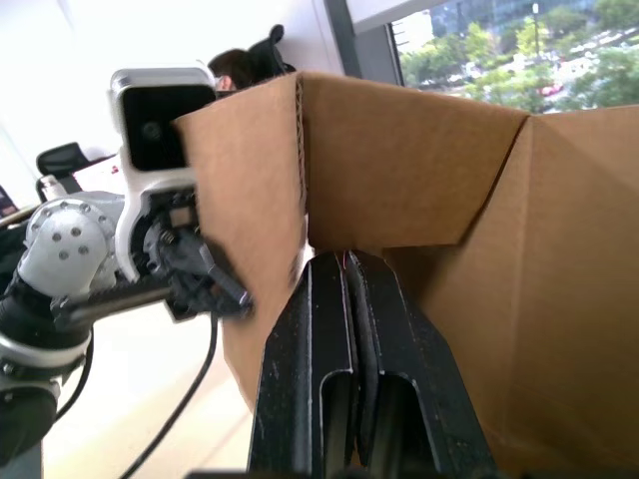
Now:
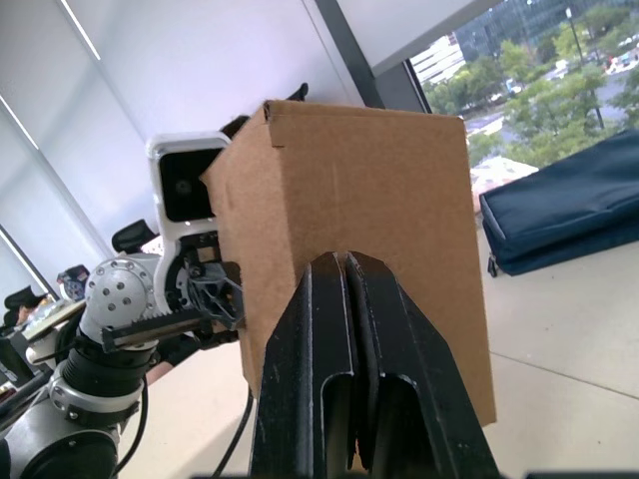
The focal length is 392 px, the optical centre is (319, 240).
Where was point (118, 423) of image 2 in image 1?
[59, 376]
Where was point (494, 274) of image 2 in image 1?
hidden
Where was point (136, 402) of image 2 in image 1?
[82, 356]
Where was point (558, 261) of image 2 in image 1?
hidden
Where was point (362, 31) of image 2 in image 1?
out of view
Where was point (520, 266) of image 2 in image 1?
hidden
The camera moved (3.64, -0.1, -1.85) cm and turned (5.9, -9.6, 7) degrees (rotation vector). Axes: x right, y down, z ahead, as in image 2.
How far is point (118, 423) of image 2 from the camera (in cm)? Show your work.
Same point in image 1: (59, 376)
Lens distortion: small
Corrected for the turn = (59, 376) rotated by (-5.9, 9.6, -7) degrees = (155, 435)
Parallax in x = 155 - 118 = 37 px
Pixels from centre = 155 - 319 = -164 px
Depth = (focal length * move right - pixels from centre * move ahead) / parallax = (392 * 3.64 - (-164) * (-1.85)) / 37 = (1426.88 - 303.4) / 37 = 1123.48 / 37 = 30.4 cm
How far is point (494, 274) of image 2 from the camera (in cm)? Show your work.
Same point in image 1: hidden, so can't triangulate
Depth ≈ 50.5 cm
